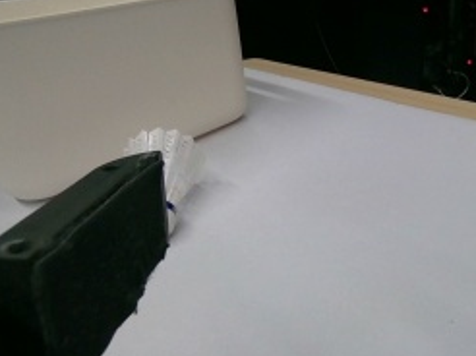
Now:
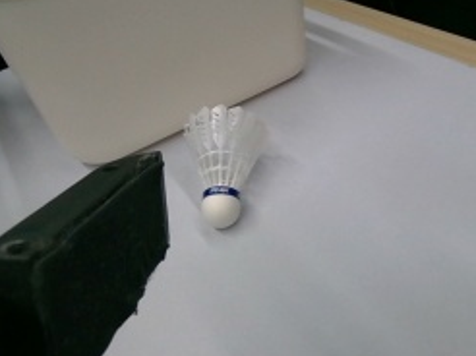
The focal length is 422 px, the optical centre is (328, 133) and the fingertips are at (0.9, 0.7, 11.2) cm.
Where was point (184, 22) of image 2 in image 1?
[126, 61]
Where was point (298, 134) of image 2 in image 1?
[240, 164]
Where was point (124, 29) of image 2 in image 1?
[67, 65]
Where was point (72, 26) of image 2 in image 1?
[17, 59]
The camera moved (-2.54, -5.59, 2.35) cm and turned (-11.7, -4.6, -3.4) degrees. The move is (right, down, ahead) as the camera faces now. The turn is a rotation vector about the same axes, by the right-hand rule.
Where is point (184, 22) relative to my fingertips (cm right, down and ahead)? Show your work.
Match in image 1: (126, 61)
Lens distortion: small
Without the rotation = (126, 61) rotated by (11.7, 4.6, 3.4) degrees = (163, -39)
Shift in y = -39 − 22 = -61 px
Pixels from centre = -39 − 133 = -172 px
Depth = (focal length × move down − pixels from centre × move ahead) ÷ shift = (422 × (-5.59) − (-172) × 2.35) ÷ (-61) = (-2358.98 − (-404.2)) ÷ (-61) = -1954.78 ÷ (-61) = 32.0 cm
Right of the camera = (x − centre x) × depth ÷ focal length = (184 − 328) × 32.0 ÷ 422 = -10.9 cm
Down from the camera = (y − centre y) × depth ÷ focal length = (22 − 133) × 32.0 ÷ 422 = -8.4 cm
Offset = (right, down, depth) − fingertips = (-10.9, -8.4, 32.0) − (0.9, 0.7, 11.2) = (-11.8, -9.1, 20.8) cm
Between the fingers? no
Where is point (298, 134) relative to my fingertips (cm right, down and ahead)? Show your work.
Match in image 1: (240, 164)
Lens distortion: small
Without the rotation = (240, 164) rotated by (11.7, 4.6, 3.4) degrees = (275, 73)
Shift in y = 73 − 134 = -61 px
Pixels from centre = 73 − 133 = -60 px
Depth = (focal length × move down − pixels from centre × move ahead) ÷ shift = (422 × (-5.59) − (-60) × 2.35) ÷ (-61) = (-2358.98 − (-141)) ÷ (-61) = -2217.98 ÷ (-61) = 36.4 cm
Right of the camera = (x − centre x) × depth ÷ focal length = (298 − 328) × 36.4 ÷ 422 = -2.6 cm
Down from the camera = (y − centre y) × depth ÷ focal length = (134 − 133) × 36.4 ÷ 422 = 0.1 cm
Offset = (right, down, depth) − fingertips = (-2.6, 0.1, 36.4) − (0.9, 0.7, 11.2) = (-3.5, -0.6, 25.2) cm
Between the fingers? no
